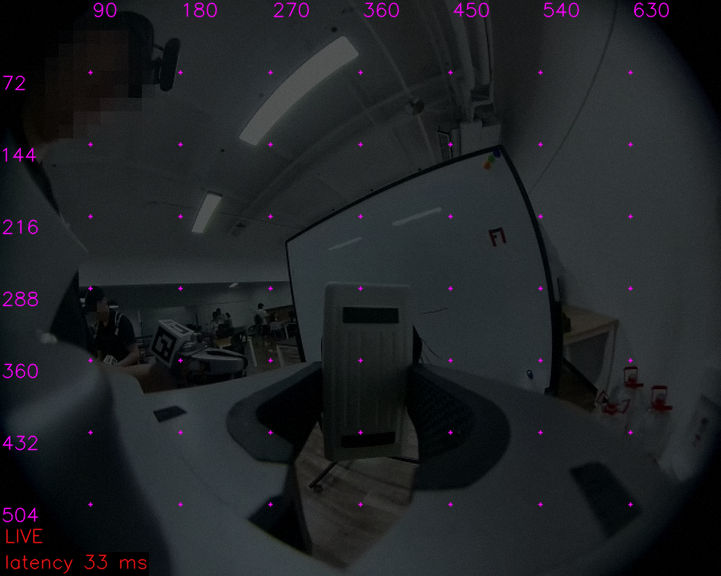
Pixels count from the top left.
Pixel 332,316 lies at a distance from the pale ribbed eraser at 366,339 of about 0.02 meters.
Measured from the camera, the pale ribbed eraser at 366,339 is 0.09 meters away.
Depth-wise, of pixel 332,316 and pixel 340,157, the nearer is pixel 332,316.
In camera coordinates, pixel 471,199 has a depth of 0.50 meters.
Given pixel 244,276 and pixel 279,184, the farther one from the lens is pixel 244,276.
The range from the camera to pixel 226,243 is 3.87 meters.
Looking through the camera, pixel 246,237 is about 4.32 meters away.
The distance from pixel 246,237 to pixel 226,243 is 0.62 meters.
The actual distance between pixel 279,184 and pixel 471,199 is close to 3.41 meters.
